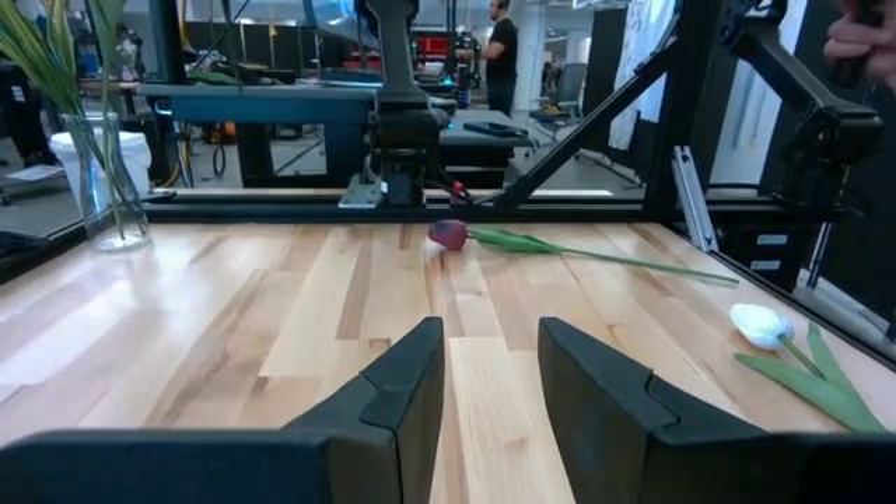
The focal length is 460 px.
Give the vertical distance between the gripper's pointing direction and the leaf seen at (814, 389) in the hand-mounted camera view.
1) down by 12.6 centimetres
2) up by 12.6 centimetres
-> 1
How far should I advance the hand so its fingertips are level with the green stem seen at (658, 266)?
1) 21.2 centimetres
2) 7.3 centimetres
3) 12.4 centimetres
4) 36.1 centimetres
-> 4
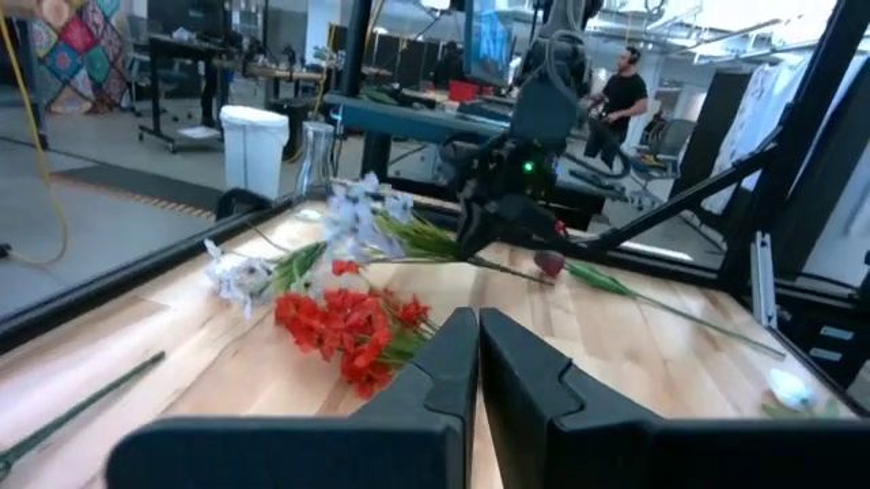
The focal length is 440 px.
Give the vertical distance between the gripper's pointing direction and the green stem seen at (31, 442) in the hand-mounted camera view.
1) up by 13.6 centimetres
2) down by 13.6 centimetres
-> 2
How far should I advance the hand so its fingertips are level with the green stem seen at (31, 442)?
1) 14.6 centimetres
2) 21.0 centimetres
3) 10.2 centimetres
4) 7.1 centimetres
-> 3
